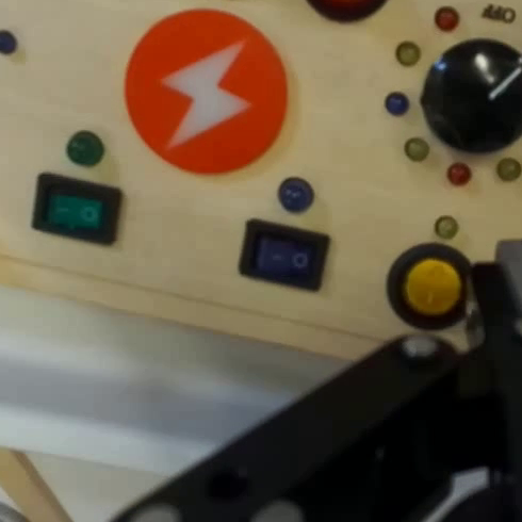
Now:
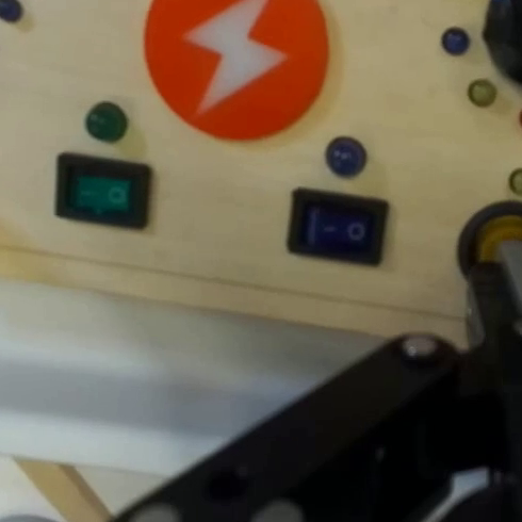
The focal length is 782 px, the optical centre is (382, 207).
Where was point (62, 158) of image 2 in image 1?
[42, 177]
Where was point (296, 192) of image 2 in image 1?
[250, 222]
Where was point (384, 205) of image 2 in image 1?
[326, 238]
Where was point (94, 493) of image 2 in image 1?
[42, 479]
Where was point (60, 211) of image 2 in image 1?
[36, 224]
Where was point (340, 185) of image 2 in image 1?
[289, 219]
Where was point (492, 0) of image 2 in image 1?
[430, 72]
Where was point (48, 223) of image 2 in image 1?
[24, 234]
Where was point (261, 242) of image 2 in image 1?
[216, 263]
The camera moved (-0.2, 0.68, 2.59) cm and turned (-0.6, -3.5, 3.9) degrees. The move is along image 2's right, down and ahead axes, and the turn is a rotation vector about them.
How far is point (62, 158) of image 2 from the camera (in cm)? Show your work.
Match in image 1: (42, 177)
Lens distortion: small
Without the rotation = (42, 177) rotated by (0.6, 3.5, -3.9) degrees = (96, 191)
Shift in x = 96 − 62 = 34 px
Pixels from centre = 96 − 382 = -286 px
Depth = (focal length × move right − pixels from centre × move ahead) / shift = (782 × (-0.2) − (-286) × 2.59) / 34 = (-156.4 − (-740.74)) / 34 = 584.34 / 34 = 17.2 cm
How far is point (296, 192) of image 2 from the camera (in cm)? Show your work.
Match in image 1: (250, 222)
Lens distortion: small
Without the rotation = (250, 222) rotated by (0.6, 3.5, -3.9) degrees = (300, 221)
Shift in y = 221 − 192 = 29 px
Pixels from centre = 221 − 207 = 14 px
Depth = (focal length × move down − pixels from centre × move ahead) / shift = (782 × 0.68 − 14 × 2.59) / 29 = (531.76 − 36.26) / 29 = 495.5 / 29 = 17.1 cm
